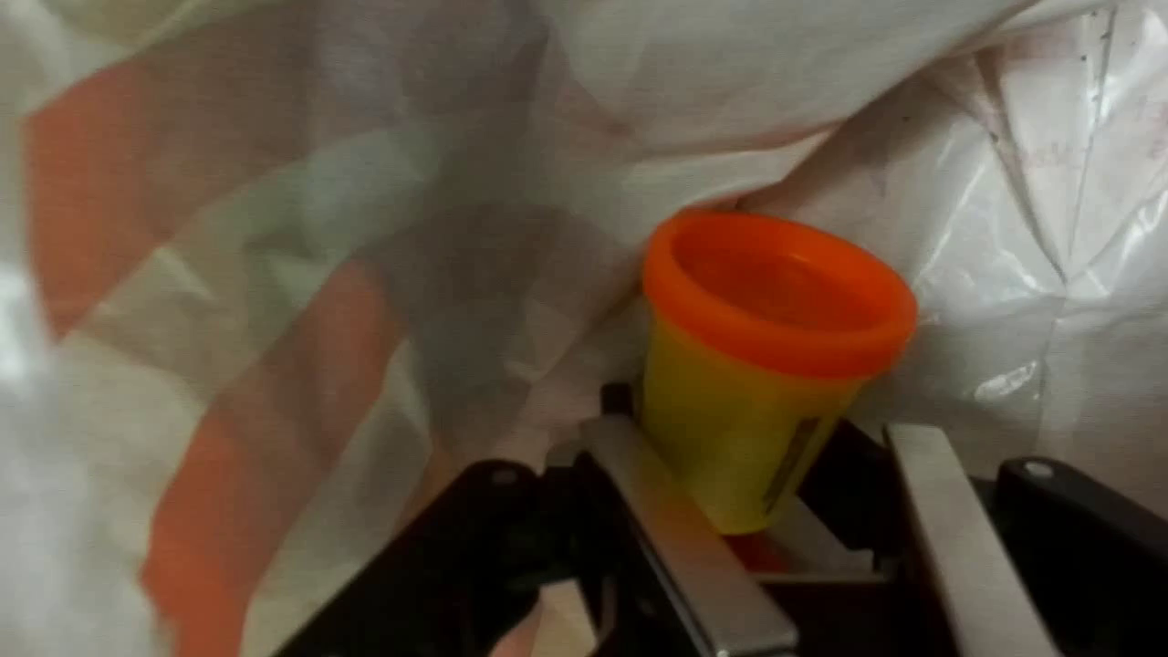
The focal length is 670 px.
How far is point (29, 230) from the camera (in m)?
0.117
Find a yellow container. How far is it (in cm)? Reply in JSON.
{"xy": [797, 359], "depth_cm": 10.6}
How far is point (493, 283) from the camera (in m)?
0.147
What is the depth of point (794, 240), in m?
0.134
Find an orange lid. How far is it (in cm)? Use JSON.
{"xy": [788, 299], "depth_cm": 13.2}
